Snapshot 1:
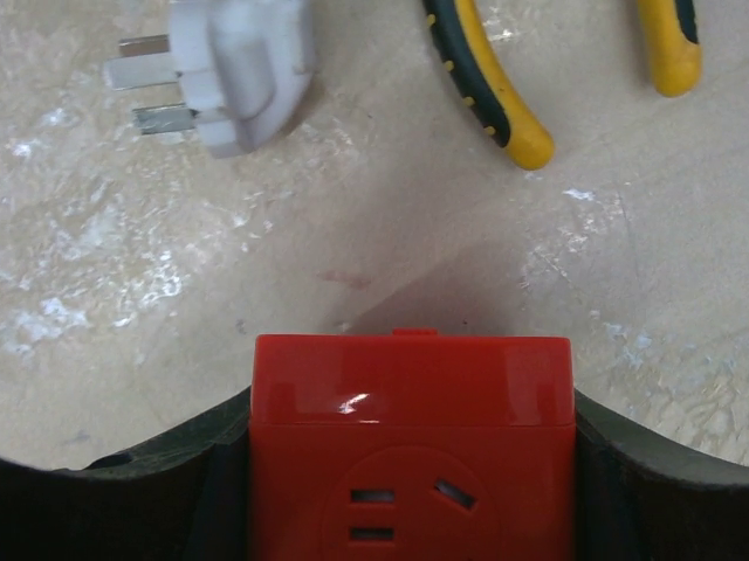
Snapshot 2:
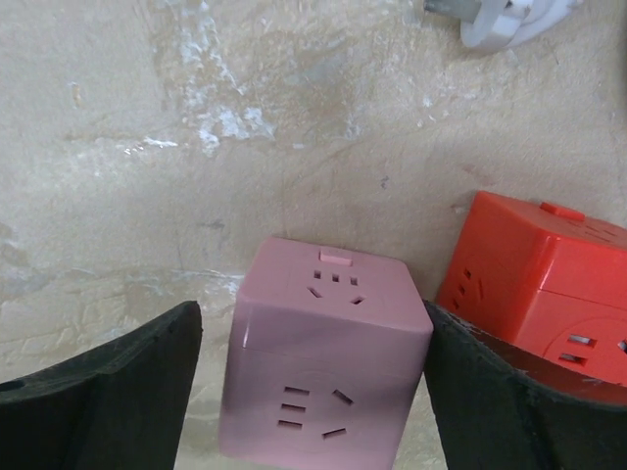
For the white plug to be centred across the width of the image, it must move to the left.
